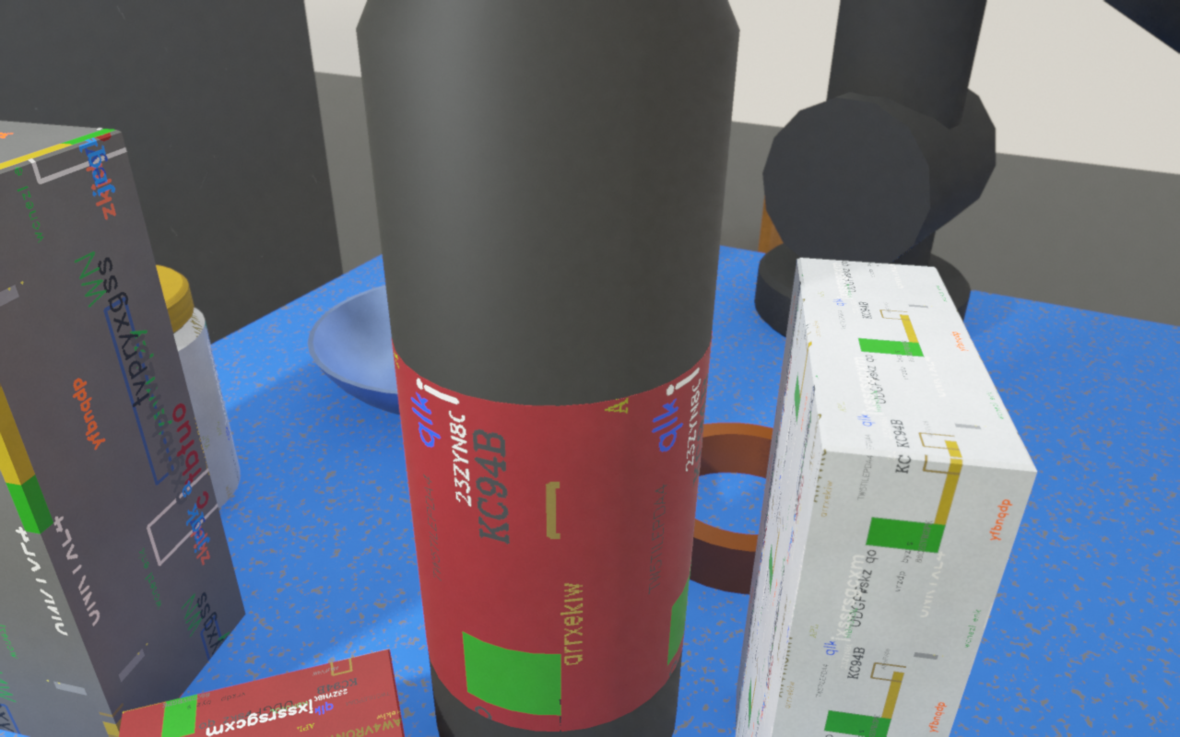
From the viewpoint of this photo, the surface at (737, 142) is 438.6 cm away.
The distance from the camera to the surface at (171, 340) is 28.2 cm.
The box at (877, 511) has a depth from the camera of 15.7 cm.
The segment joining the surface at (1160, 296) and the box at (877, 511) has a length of 317.5 cm.
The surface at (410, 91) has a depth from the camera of 17.2 cm.
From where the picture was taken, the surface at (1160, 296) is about 275.8 cm away.
